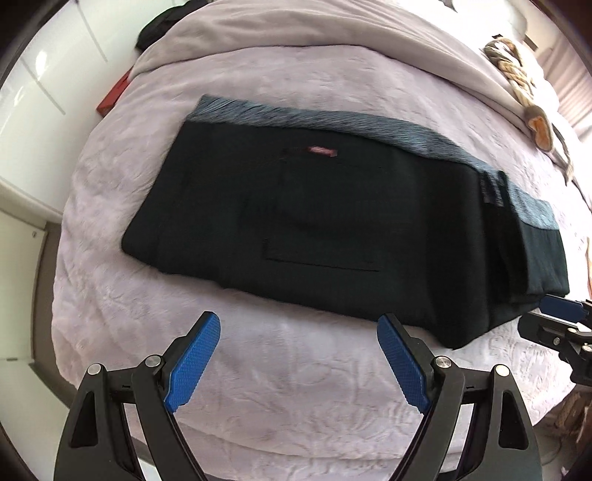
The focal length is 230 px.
**Question:** does the pants @ column 333, row 222 exceed 7.8 cm in distance from the camera
Yes or no?
**Answer:** Yes

**Question:** Which of the small red tag @ column 322, row 151 and the bare bedspread @ column 296, row 400 is at the front, depth-wise?
**Answer:** The bare bedspread

**Question:** Does point column 229, row 365 fall at a range of less than 30 cm from the camera? Yes or no?
**Answer:** Yes

**Question:** Point column 483, row 205 is how far from the camera in cm?
**Answer:** 18.0 cm

